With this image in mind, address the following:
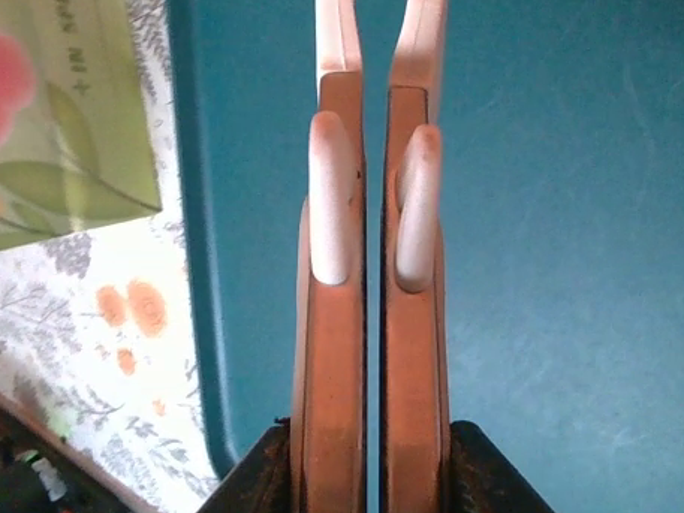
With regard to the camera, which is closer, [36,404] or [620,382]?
[620,382]

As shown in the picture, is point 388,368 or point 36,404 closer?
point 388,368

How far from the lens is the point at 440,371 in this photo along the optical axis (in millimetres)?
82

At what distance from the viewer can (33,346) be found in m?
0.469

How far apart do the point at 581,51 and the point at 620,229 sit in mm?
56

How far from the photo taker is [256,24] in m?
0.247

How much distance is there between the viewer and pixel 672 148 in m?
0.166

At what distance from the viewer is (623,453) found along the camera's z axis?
0.196 metres

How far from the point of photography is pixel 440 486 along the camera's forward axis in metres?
0.078

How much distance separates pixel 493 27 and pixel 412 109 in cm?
11.8

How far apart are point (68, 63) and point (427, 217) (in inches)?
10.10

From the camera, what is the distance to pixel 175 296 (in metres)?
0.339

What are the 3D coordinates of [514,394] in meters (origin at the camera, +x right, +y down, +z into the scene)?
(0.064, 0.051, 0.215)

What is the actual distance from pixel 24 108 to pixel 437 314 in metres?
0.248

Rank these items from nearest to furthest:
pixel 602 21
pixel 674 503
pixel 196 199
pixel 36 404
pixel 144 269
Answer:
pixel 602 21
pixel 674 503
pixel 196 199
pixel 144 269
pixel 36 404

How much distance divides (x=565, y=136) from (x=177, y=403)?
282 mm

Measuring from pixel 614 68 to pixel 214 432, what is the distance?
27.1 centimetres

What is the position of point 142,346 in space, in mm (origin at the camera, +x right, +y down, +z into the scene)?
(-126, 57, 372)

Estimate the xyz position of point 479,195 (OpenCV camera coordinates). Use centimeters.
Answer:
(4.9, -2.2, 20.5)

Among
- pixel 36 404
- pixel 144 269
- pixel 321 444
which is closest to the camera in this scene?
pixel 321 444

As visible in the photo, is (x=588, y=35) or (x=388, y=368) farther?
(x=588, y=35)

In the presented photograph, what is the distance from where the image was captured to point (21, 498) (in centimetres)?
44.8

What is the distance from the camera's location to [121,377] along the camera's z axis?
15.64 inches
